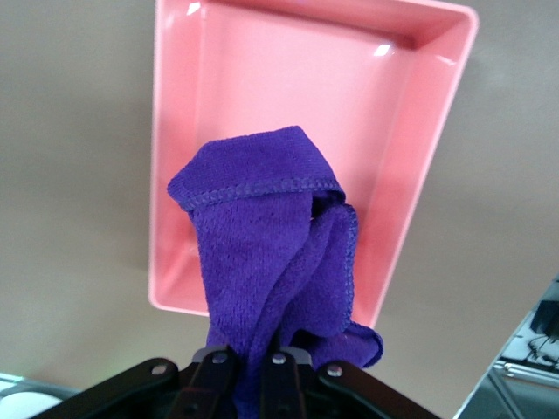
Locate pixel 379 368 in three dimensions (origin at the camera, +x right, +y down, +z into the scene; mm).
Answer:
(151, 244, 518)

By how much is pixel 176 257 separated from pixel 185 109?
0.176 meters

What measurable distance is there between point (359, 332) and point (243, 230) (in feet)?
0.274

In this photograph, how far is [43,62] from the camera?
36.2 centimetres

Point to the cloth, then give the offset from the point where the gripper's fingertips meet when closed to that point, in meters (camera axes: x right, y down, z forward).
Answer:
(271, 253), offset (0.006, -0.041, -0.014)

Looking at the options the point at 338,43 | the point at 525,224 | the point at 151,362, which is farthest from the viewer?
the point at 525,224

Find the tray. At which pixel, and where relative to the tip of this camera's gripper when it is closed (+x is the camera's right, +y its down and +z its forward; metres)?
[262, 71], offset (-0.010, -0.209, 0.196)

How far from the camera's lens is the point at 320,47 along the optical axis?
1.150 feet

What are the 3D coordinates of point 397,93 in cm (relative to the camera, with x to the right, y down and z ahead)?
(12.7, -12.8, 36.7)

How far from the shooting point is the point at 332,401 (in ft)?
0.343

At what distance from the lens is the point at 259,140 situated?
0.572ft

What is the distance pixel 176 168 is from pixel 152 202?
53mm

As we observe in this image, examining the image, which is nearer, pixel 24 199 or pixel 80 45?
pixel 80 45

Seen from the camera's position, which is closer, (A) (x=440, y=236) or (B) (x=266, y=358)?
(B) (x=266, y=358)

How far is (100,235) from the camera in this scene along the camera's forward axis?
0.443 metres

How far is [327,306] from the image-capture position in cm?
16.0

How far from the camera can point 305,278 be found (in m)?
0.153

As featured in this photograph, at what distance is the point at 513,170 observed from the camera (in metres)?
0.396

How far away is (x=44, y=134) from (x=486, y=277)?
0.585 m
